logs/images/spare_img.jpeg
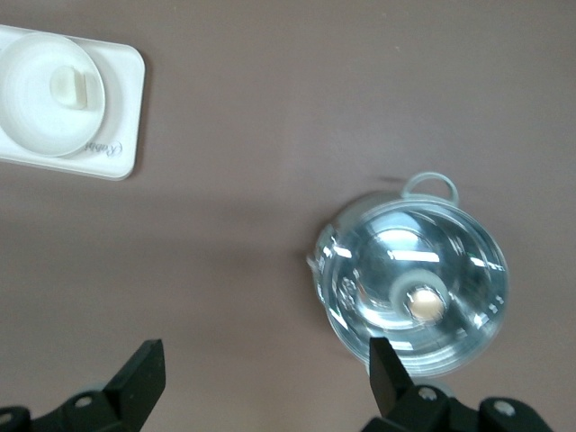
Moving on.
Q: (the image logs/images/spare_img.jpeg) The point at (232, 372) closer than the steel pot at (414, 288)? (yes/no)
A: no
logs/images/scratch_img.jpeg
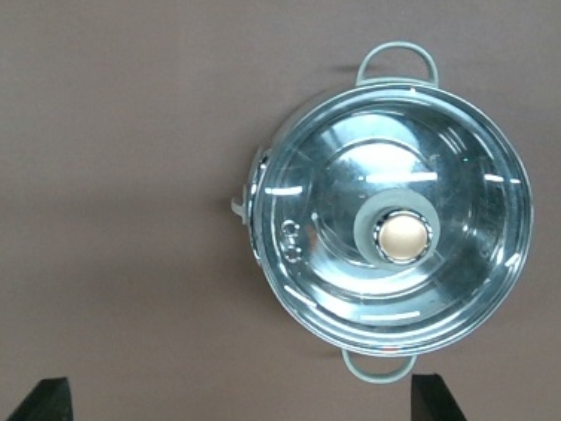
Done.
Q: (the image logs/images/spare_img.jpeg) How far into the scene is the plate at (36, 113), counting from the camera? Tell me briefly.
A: Somewhere near 596mm.
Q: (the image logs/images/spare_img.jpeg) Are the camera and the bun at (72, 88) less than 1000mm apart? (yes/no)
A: yes
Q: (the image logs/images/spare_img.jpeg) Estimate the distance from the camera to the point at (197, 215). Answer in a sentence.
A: I'd say 603mm.
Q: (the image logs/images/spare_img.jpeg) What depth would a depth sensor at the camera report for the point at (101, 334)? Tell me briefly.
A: 642mm from the camera.
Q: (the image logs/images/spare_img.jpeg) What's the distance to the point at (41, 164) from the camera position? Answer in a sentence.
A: The depth is 606mm.
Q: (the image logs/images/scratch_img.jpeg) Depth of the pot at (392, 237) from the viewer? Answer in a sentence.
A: Its depth is about 450mm.
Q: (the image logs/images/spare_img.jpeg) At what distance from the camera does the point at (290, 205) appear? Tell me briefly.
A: Looks like 590mm.
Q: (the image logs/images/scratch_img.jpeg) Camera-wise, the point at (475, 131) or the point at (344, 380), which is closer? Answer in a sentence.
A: The point at (475, 131) is nearer.
